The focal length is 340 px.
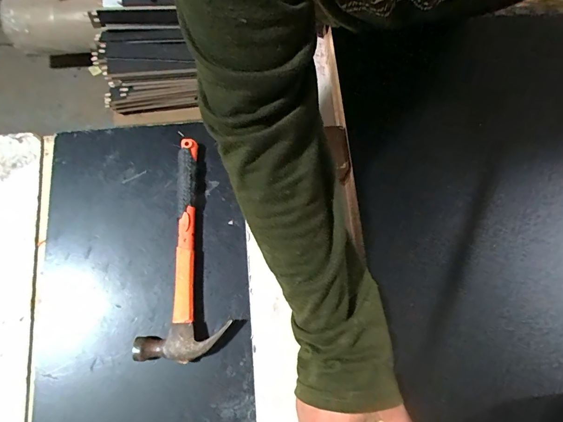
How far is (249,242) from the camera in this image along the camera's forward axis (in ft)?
1.28

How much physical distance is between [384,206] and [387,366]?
170mm

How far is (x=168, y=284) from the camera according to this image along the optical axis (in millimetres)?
394

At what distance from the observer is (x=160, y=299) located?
0.39 m

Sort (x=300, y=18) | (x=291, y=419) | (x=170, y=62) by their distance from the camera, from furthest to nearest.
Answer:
(x=170, y=62), (x=291, y=419), (x=300, y=18)

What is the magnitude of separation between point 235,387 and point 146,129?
13.20 inches

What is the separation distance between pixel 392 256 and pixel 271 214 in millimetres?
173

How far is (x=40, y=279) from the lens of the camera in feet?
1.26

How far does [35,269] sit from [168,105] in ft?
2.95

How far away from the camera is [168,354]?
350mm

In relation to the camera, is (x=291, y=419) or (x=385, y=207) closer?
(x=291, y=419)

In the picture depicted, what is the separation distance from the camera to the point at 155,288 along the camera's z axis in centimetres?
39.2

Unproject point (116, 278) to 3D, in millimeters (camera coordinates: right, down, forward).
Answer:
(-189, 77, 388)

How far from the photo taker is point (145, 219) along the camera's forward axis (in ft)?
1.35

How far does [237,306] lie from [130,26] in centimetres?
109.1

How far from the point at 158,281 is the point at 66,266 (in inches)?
4.08

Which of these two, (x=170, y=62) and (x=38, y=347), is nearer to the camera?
(x=38, y=347)

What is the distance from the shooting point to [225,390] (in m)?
0.36

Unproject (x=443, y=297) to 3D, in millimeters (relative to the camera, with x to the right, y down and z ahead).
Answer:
(164, 87, 354)

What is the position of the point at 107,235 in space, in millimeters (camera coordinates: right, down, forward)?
(-207, 29, 403)

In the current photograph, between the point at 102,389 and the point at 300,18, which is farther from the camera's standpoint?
the point at 102,389

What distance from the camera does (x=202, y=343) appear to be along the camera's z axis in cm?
35.5

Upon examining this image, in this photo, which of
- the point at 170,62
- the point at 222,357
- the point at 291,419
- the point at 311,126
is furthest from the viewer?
the point at 170,62
